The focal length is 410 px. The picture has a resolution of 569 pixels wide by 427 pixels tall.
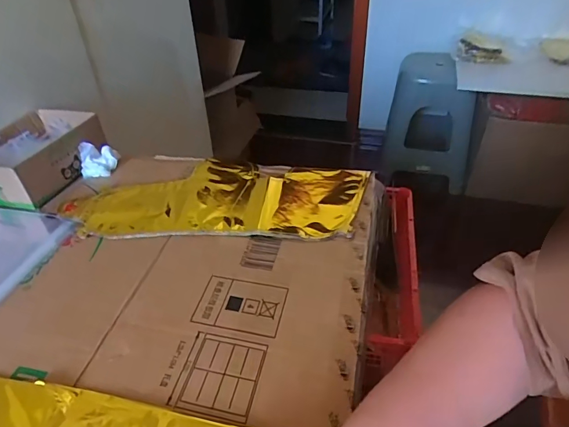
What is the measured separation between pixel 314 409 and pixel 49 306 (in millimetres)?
309

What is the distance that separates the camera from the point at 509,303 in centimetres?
31.6

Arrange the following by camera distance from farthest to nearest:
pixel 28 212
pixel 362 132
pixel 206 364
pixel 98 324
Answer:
pixel 362 132 > pixel 28 212 > pixel 98 324 > pixel 206 364

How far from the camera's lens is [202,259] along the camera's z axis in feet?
1.608

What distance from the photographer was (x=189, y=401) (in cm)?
35.8

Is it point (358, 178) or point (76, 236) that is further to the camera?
point (358, 178)

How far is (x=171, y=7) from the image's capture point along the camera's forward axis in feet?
3.774

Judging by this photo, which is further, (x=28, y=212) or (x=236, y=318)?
(x=28, y=212)

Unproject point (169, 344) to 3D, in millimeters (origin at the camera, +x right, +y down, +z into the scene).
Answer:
(-112, 128, 401)

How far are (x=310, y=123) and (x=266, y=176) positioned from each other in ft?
6.860

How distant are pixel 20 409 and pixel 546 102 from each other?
2.215 meters

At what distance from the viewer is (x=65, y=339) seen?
41.2 cm

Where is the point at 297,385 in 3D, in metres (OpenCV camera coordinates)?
(0.012, 0.154, 0.371)

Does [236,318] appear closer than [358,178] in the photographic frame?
Yes

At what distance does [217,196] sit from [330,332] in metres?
0.276

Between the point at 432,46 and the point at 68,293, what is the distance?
2.193m

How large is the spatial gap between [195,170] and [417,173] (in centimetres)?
154.2

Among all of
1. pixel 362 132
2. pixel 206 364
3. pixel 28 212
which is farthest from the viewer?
pixel 362 132

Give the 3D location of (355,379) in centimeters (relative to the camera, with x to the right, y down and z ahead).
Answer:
(6.4, 14.9, 37.6)

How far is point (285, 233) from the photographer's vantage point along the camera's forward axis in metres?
0.522

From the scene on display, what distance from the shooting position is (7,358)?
39.3 cm

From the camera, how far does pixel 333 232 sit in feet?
1.734

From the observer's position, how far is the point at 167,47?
131.8cm
